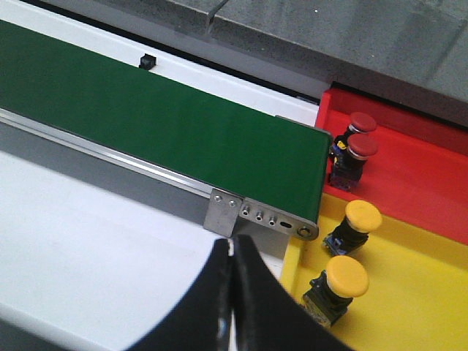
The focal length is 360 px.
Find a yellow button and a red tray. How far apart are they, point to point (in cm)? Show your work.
Yellow button: pixel (346, 276), depth ≈ 31.0 cm
Red tray: pixel (417, 175), depth ≈ 54.4 cm
Offset in the image plane ≈ 19.7 cm
Depth offset = 54.4 - 31.0 = 23.4 cm
Straight-line distance = √(offset in the image plane² + depth offset²) = √(19.7² + 23.4²) = 30.6 cm
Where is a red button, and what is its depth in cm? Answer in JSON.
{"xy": [363, 122], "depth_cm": 47.8}
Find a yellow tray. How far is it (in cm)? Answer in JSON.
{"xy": [413, 307], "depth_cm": 38.6}
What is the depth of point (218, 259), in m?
0.10
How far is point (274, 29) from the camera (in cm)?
58.8
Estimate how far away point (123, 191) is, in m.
0.42
